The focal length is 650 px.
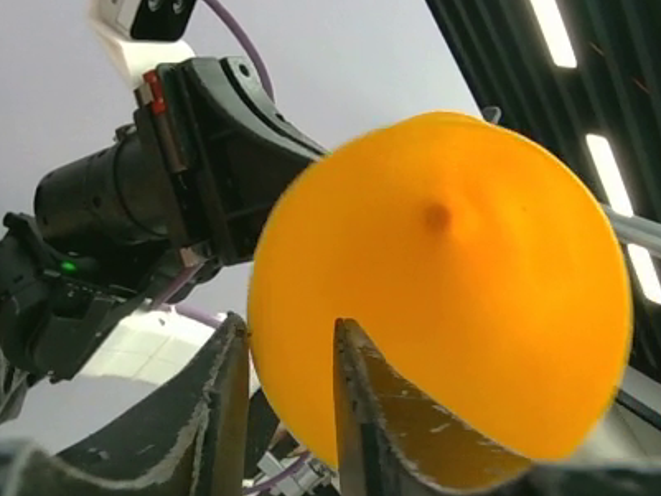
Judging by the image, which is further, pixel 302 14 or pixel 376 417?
pixel 302 14

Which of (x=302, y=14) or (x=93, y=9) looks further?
(x=302, y=14)

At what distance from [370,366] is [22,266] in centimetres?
31.3

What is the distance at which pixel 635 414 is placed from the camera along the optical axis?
13.613 ft

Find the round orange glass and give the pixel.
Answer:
(445, 280)

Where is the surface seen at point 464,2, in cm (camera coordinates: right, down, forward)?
(58.5, -108.3, 287.3)

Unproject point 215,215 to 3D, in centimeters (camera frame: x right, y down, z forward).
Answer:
(-5.4, -1.5, 29.7)

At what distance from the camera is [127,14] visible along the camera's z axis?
0.946 ft

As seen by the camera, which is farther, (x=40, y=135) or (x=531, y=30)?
(x=531, y=30)

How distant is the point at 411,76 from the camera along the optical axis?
0.938m

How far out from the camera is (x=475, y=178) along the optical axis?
0.169 m

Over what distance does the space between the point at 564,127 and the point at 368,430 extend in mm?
3108

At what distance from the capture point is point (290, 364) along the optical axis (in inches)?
6.36

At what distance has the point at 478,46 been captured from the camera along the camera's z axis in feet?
9.982

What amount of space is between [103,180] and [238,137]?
0.271 feet

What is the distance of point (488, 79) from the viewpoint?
10.452ft

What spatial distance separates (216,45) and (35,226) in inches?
19.00

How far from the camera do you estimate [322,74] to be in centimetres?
87.4
